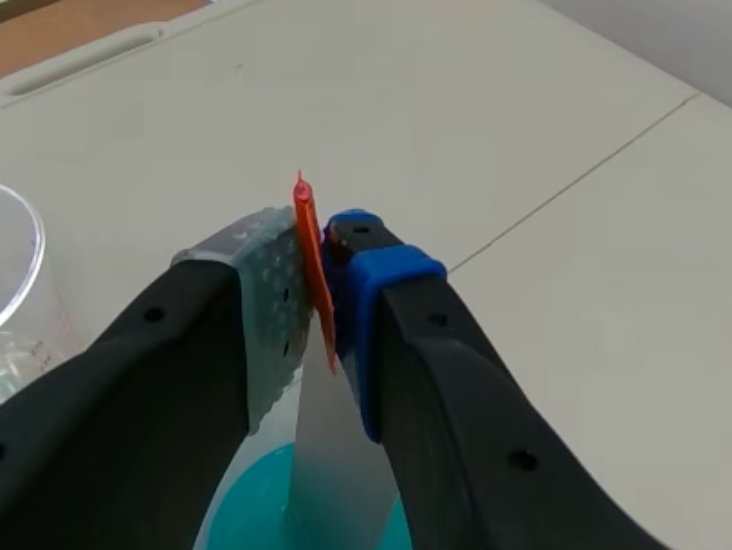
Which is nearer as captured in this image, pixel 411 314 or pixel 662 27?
pixel 411 314

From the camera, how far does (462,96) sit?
1.355 ft

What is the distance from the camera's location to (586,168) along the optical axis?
375 mm

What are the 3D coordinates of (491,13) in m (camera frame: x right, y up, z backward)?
(0.085, 0.177, -0.464)

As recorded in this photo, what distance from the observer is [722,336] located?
312mm

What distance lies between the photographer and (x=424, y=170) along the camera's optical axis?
1.235 feet

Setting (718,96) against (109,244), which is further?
(718,96)

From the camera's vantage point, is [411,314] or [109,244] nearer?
[411,314]

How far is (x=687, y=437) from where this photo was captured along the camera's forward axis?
0.285m

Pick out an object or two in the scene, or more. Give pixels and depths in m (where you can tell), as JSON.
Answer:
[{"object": "cream folding table", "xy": [556, 154], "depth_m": 0.382}, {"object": "flat grey metal plate", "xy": [341, 469]}]

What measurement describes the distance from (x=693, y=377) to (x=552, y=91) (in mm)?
194

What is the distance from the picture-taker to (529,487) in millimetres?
64

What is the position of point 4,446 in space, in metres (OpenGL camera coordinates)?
(-0.033, -0.016, -0.067)

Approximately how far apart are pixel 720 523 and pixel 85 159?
0.344 m

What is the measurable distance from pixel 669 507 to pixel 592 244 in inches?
5.01

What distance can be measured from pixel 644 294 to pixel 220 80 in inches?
10.62

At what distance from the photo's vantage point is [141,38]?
46.5 centimetres

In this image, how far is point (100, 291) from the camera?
0.332m
